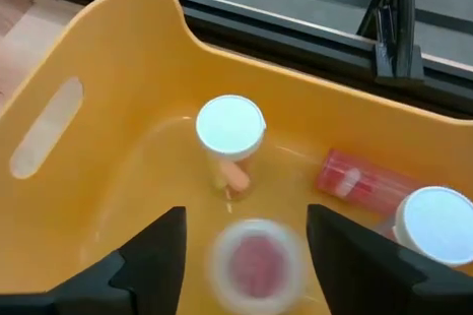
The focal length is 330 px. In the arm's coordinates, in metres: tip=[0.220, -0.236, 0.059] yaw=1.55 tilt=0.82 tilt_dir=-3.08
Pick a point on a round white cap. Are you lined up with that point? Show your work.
Round white cap: at (252, 307)
Going straight down, the gripper lands at: (255, 256)
Gap right in the image ≈ -0.003 m
Gap up in the image ≈ -0.023 m
Image right, in the arm's axes = (cos(yaw), sin(yaw)) = (cos(1.55), sin(1.55)) = (0.021, 1.000)
Image up, in the arm's axes = (-sin(yaw), cos(yaw)) = (-1.000, 0.021)
Move = gap right * image right + gap up * image up = -0.003 * (0.021, 1.000) + (-0.023) * (-1.000, 0.021) = (0.023, -0.003) m
New position = tip + move = (0.220, -0.236) + (0.023, -0.003) = (0.243, -0.239) m
Length of the move = sqrt(0.023^2 + (-0.003)^2) = 0.023 m
Lined up (within 0.02 m)? 0.023 >= 0.02, so no
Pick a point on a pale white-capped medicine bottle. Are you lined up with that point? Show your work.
Pale white-capped medicine bottle: at (229, 122)
Going straight down, the gripper lands at: (255, 256)
Gap right in the image ≈ -0.008 m
Gap up in the image ≈ 0.040 m
Image right, in the arm's axes = (cos(yaw), sin(yaw)) = (cos(1.55), sin(1.55)) = (0.021, 1.000)
Image up, in the arm's axes = (-sin(yaw), cos(yaw)) = (-1.000, 0.021)
Move = gap right * image right + gap up * image up = -0.008 * (0.021, 1.000) + 0.040 * (-1.000, 0.021) = (-0.040, -0.007) m
New position = tip + move = (0.220, -0.236) + (-0.040, -0.007) = (0.180, -0.243) m
Length of the move = sqrt((-0.040)^2 + (-0.007)^2) = 0.041 m
Lined up (within 0.02 m)? 0.041 >= 0.02, so no
